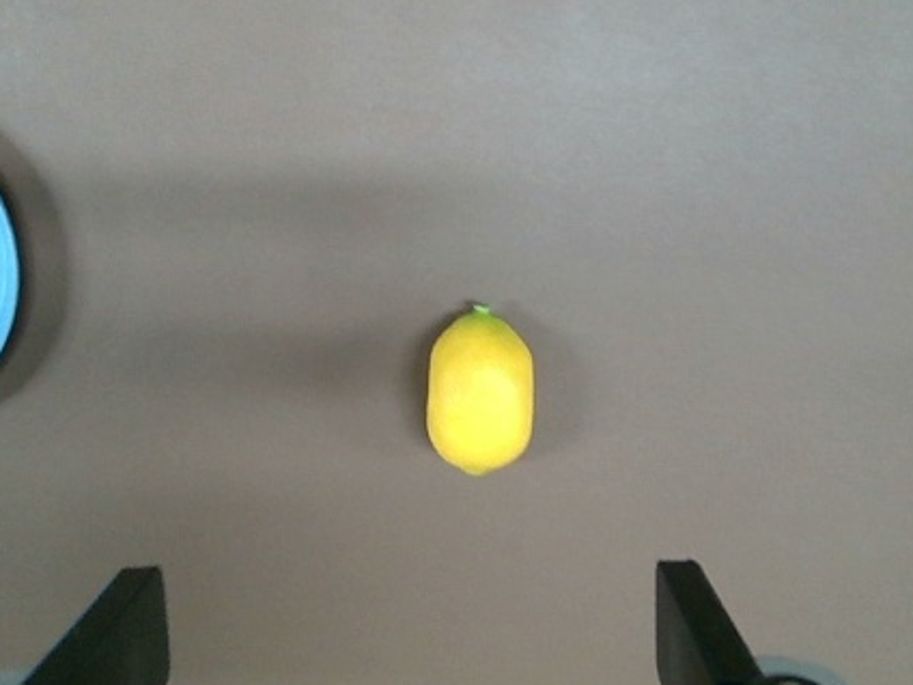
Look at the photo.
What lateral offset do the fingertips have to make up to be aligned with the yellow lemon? About 1.9 cm right, I think.
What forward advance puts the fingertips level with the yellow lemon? Roughly 25.7 cm.
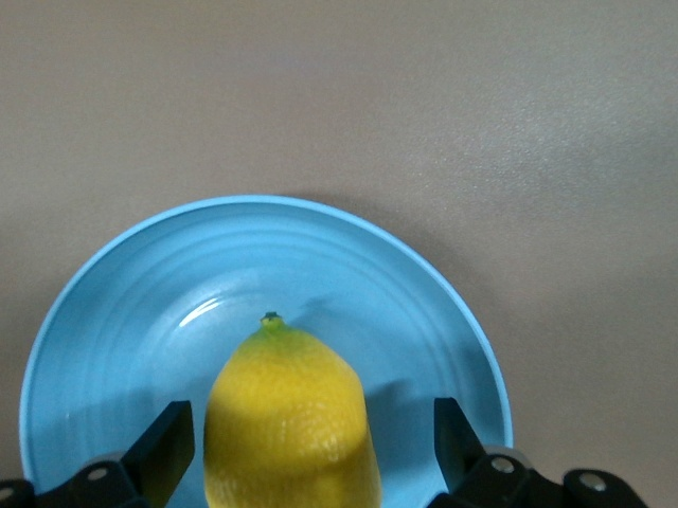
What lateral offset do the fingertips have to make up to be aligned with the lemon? About 0.6 cm left, I think.
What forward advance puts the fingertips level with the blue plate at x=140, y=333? Roughly 1.8 cm.
